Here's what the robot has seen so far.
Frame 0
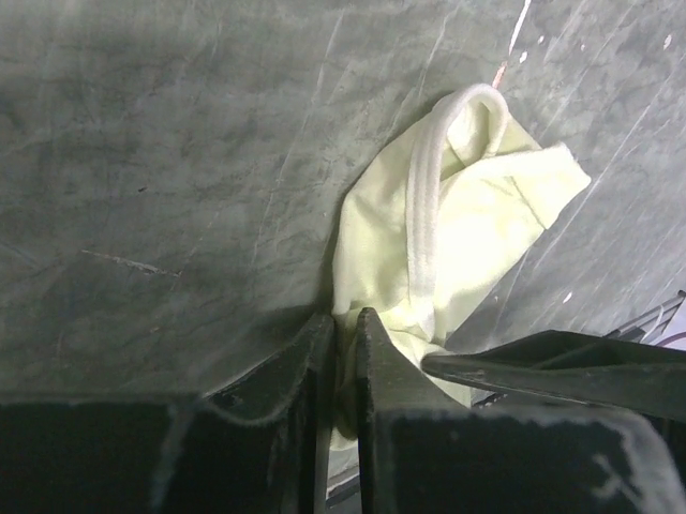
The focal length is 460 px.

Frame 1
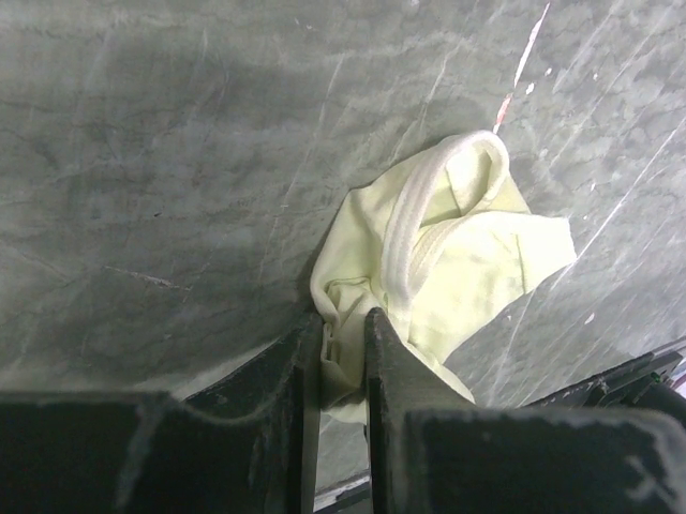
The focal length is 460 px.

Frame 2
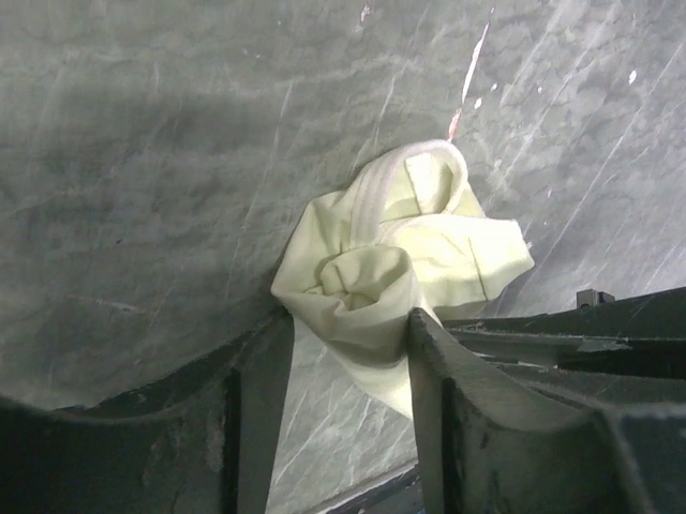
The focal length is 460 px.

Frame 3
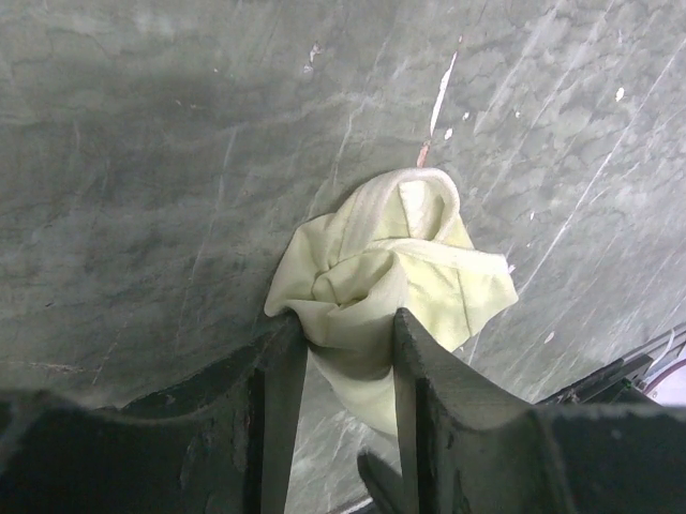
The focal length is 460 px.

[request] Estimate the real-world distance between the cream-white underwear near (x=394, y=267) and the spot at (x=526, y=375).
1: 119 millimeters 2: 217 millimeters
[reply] 2
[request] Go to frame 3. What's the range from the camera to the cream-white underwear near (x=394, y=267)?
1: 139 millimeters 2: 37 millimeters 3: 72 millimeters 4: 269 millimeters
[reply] 1
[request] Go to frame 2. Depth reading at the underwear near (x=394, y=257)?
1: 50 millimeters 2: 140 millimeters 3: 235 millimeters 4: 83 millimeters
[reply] 2
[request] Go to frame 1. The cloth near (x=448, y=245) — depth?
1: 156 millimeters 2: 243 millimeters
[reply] 1
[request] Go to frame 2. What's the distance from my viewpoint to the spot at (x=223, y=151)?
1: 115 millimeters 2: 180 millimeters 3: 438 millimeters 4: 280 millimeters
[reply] 1
